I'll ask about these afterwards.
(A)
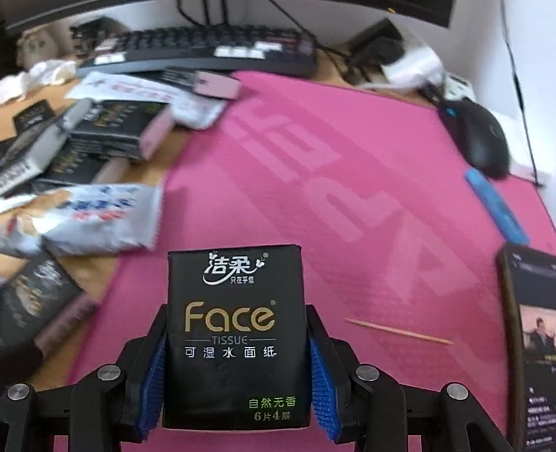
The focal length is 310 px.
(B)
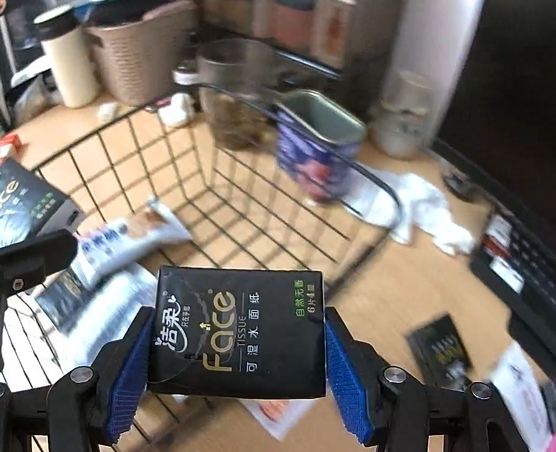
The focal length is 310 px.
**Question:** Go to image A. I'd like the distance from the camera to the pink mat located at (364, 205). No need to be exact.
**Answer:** approx. 7 in

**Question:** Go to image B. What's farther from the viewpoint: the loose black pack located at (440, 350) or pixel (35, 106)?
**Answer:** pixel (35, 106)

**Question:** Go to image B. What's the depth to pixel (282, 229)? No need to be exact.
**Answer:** approx. 12 in

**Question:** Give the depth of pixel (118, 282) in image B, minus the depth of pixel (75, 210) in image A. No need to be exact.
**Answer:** 3 in

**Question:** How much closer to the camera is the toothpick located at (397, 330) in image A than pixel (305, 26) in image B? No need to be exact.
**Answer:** 5 in

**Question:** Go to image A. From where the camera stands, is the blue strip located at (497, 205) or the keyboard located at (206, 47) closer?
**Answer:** the blue strip

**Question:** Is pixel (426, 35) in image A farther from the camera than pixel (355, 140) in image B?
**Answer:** yes

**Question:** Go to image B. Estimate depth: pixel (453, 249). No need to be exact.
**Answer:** approx. 12 in

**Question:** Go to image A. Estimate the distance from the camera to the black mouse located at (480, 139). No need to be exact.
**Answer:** approx. 8 in

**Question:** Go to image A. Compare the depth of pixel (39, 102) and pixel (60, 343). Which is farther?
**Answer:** pixel (39, 102)

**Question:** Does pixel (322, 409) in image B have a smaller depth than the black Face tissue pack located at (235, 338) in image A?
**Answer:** no

